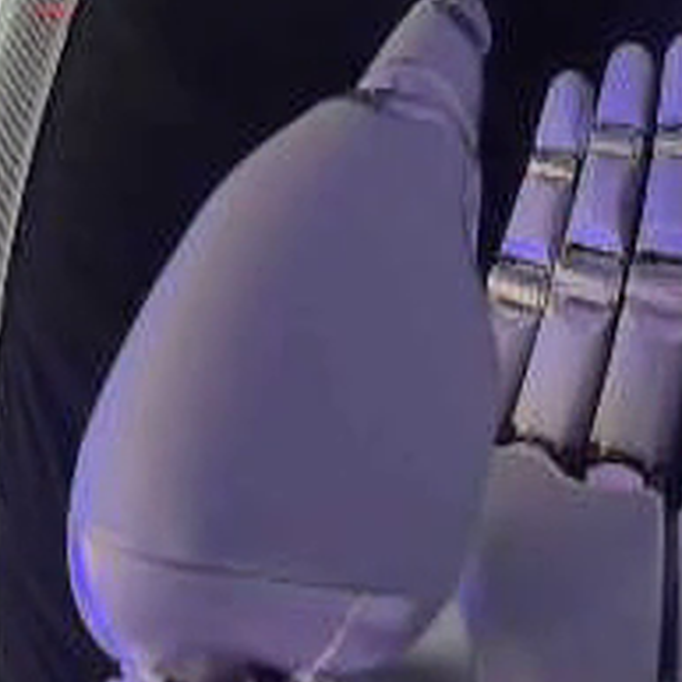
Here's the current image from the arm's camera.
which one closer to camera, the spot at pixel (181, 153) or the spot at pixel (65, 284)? the spot at pixel (181, 153)
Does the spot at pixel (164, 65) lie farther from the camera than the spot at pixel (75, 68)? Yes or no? no
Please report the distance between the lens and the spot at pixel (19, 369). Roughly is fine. 104cm
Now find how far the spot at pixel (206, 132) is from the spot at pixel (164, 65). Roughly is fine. 20cm
